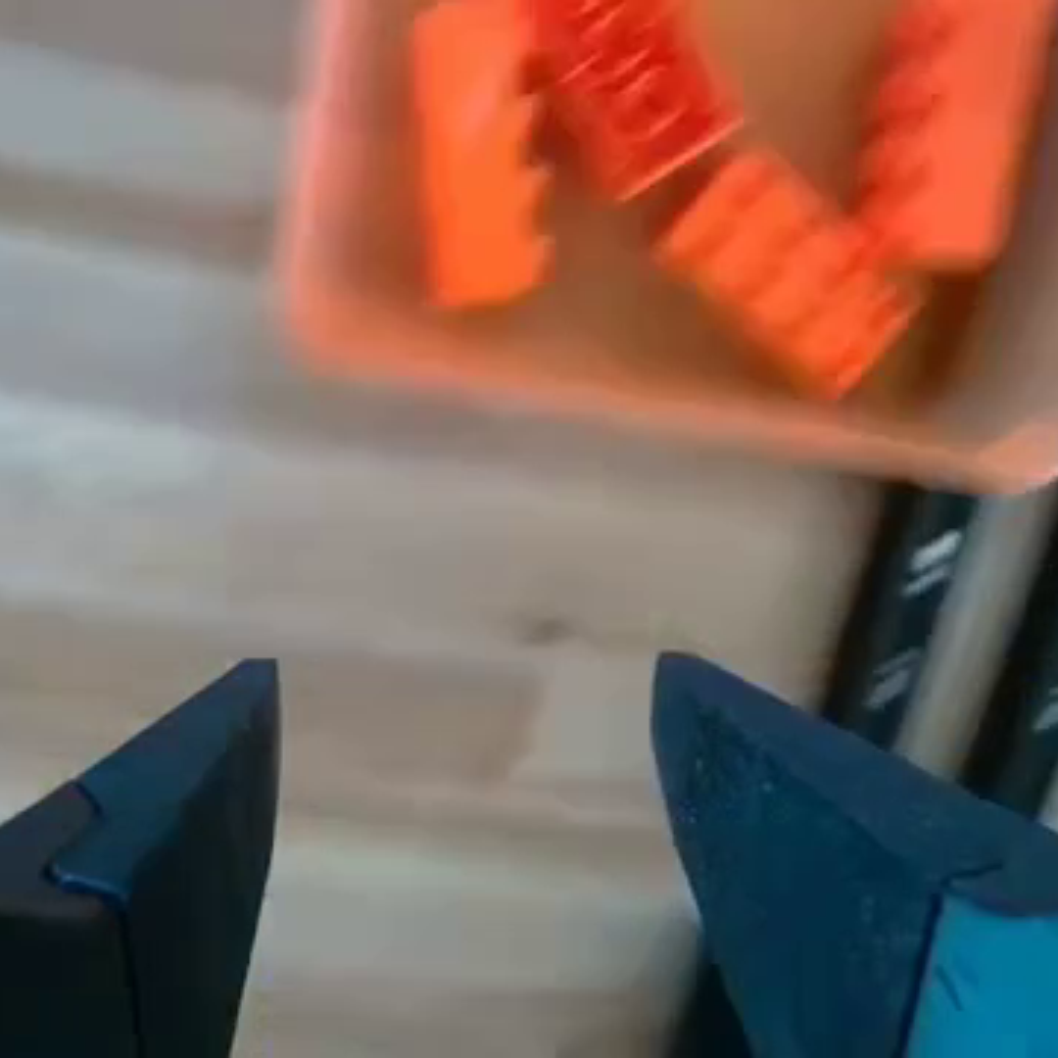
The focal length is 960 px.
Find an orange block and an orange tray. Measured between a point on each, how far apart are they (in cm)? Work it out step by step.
Orange block: at (762, 239), depth ≈ 23.9 cm
Orange tray: at (985, 409), depth ≈ 24.0 cm
Gap in the image plane ≈ 7.2 cm
Depth gap = 24.0 − 23.9 = 0.1 cm
Straight-line distance = √(gap in the image plane² + depth gap²) = √(7.2² + 0.1²) = 7.2 cm
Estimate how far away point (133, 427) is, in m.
0.267
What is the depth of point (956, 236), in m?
0.230
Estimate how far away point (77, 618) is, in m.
0.281
